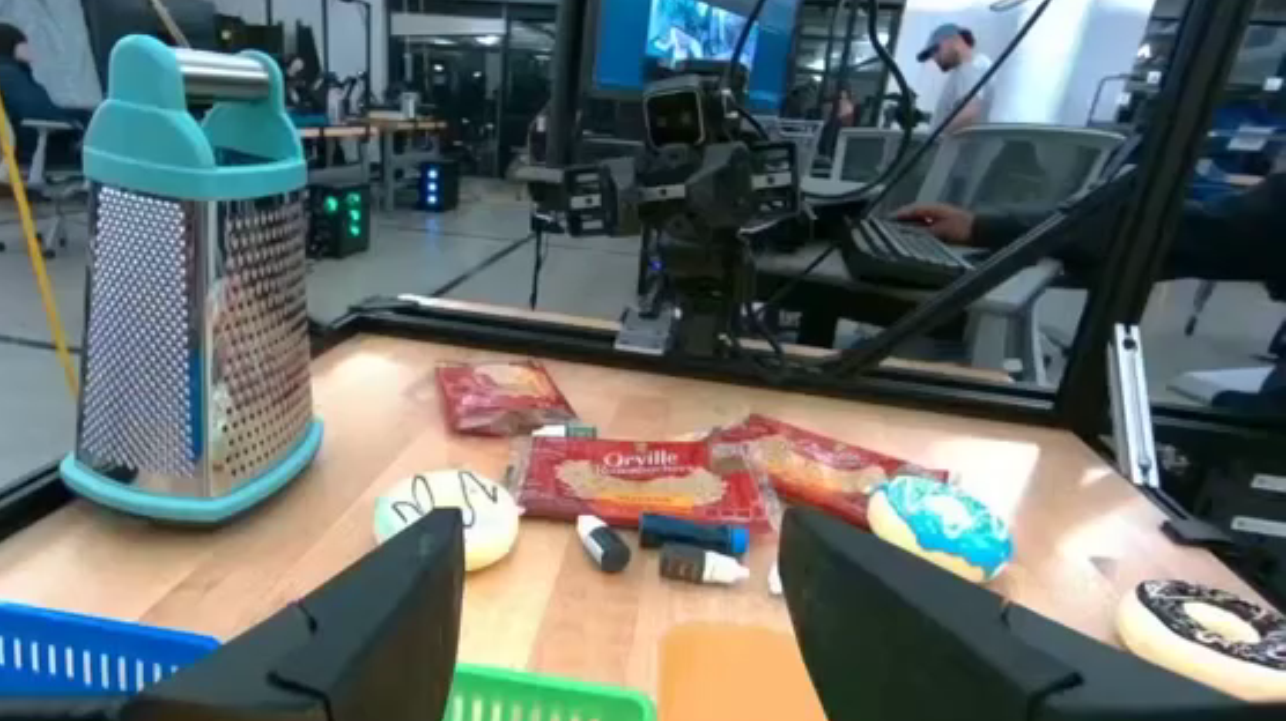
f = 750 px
Q: From the viewpoint of someone standing in front of the camera but facing away from the lens, on which side, right or left, does the grater sit relative to the red snack packet at x=616, y=479?
A: right
B: left
A: B
Q: For someone standing behind the camera and facing the same way, is the red snack packet at x=616, y=479 to their right or left of the grater?
A: left
B: right
A: B
Q: Assuming identical actual sizes, which would cover more pixels: the red food packet at x=503, y=396 or the grater?
A: the red food packet
B: the grater
A: B
Q: Assuming the grater and the red food packet at x=503, y=396 were identical in real size, which would cover fewer pixels, the red food packet at x=503, y=396 or the grater?
A: the grater
B: the red food packet
A: B
